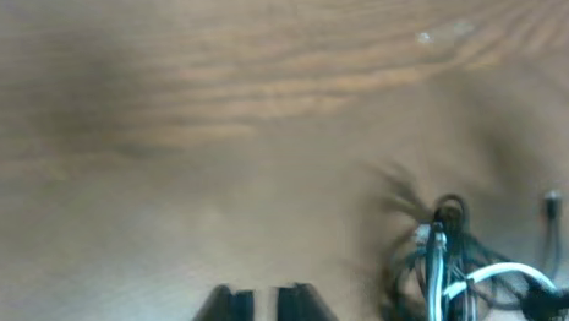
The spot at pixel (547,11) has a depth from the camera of 20.4 in.
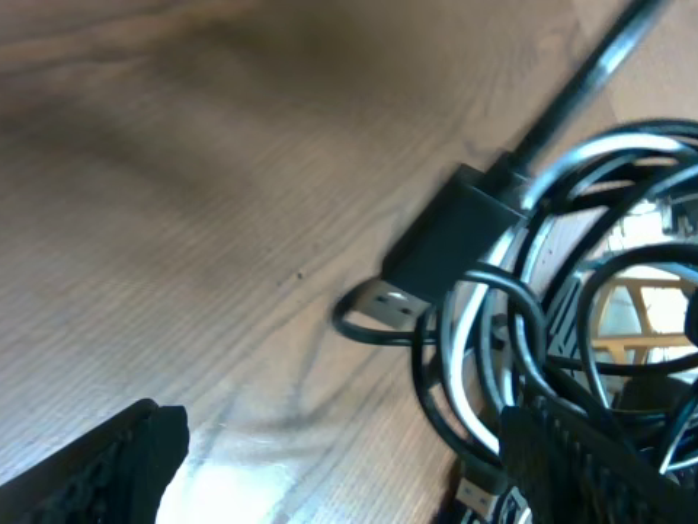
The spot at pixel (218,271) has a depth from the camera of 11.0 in.
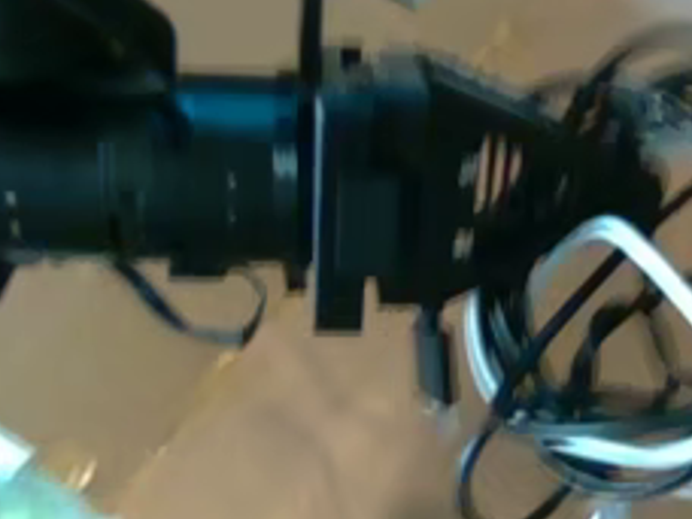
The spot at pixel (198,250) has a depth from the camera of 10.8 in.
